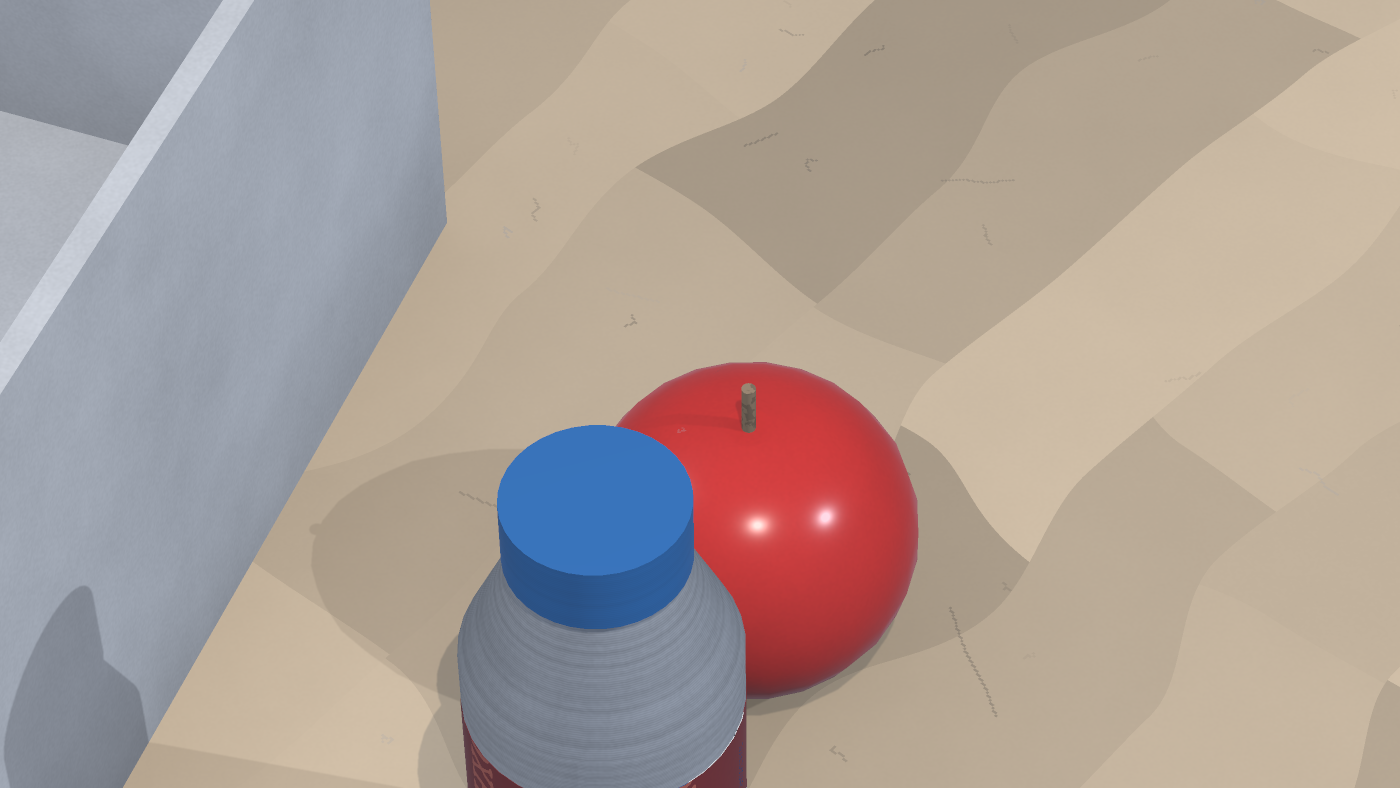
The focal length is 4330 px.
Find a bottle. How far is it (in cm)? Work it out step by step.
Position in the image: (601, 628)
Edges: (469, 606), (736, 606)
Span in the image = 736 − 469 = 267 px
True span ≈ 4.2 cm
Distance from the camera = focal length × true span ÷ span in the image = 4330 × 4.2 ÷ 267 = 68.1 cm
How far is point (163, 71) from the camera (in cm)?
85.3
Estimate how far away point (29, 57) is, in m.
0.865
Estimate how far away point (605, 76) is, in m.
0.890
